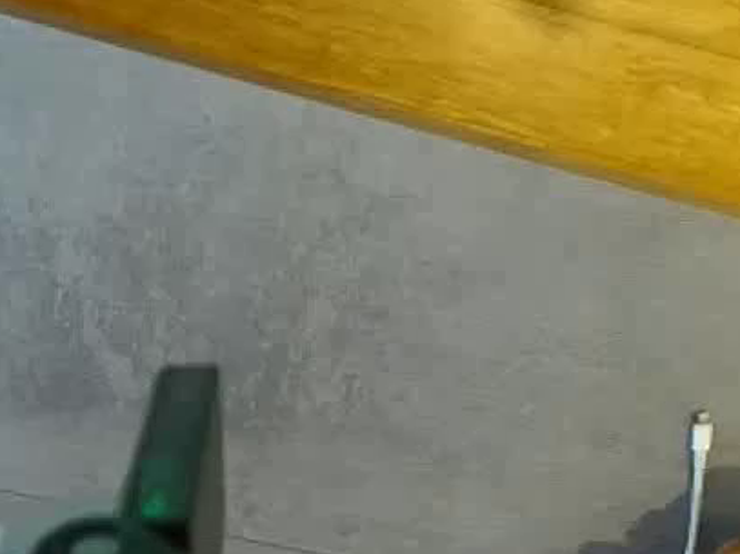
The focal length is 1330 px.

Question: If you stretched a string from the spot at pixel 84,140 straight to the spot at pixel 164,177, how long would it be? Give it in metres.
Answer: 0.039

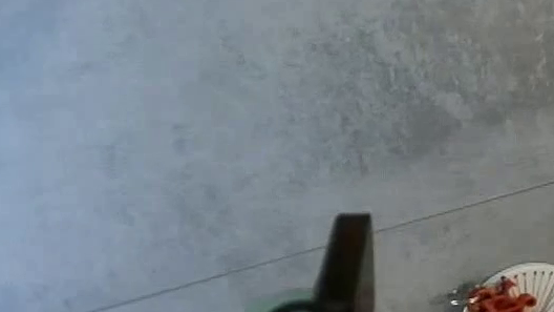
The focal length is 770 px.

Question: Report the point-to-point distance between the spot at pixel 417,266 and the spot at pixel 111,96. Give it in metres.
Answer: 0.221

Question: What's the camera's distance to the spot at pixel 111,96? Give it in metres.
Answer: 0.474

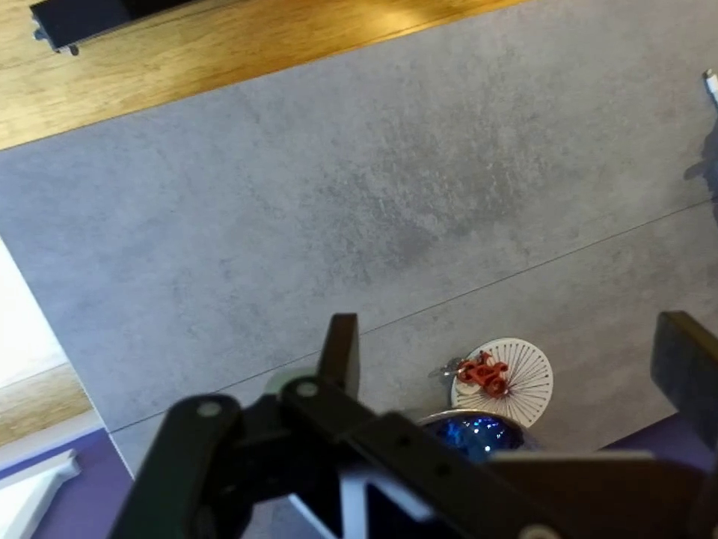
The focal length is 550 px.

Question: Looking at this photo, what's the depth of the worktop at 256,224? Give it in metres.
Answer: 0.437

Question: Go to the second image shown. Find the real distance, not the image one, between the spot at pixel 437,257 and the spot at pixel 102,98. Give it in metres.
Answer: 0.234

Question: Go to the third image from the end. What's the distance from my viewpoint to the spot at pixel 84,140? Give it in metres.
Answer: 0.596

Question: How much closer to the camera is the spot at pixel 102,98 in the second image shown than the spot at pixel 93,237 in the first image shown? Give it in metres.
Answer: 0.135

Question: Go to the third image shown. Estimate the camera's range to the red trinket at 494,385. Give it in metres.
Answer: 0.497

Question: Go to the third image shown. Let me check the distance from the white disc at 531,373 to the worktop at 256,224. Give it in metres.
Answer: 0.286

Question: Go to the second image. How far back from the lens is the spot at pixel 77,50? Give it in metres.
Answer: 0.466

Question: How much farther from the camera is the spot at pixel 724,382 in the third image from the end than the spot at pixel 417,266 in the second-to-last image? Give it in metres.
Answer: 0.168

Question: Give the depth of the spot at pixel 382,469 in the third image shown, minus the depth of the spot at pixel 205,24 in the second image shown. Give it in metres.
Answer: -0.380

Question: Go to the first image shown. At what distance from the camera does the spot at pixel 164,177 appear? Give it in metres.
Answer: 0.607

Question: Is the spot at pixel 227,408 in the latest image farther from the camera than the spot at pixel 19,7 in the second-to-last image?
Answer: no

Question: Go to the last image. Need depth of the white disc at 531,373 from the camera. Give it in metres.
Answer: 0.508

